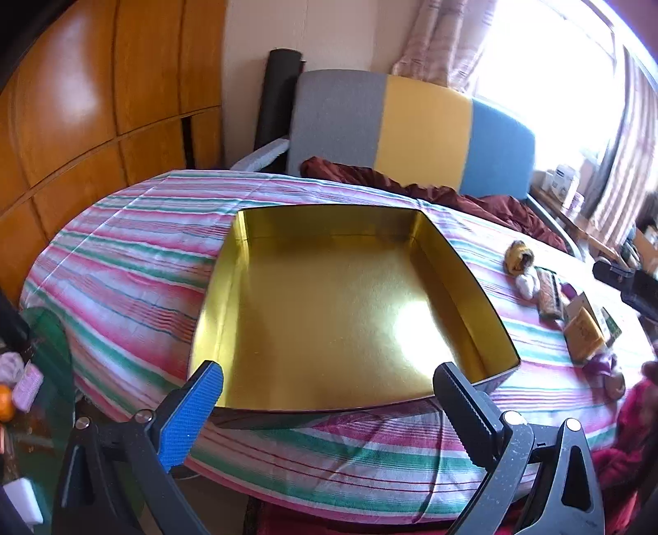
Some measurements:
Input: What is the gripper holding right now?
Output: Nothing, it's empty.
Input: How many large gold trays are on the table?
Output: There is one large gold tray on the table.
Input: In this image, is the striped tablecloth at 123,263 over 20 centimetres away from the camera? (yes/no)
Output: yes
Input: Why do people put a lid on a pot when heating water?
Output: A lid traps heat and steam, so the water boils sooner.
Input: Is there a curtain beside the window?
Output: Yes, there is.
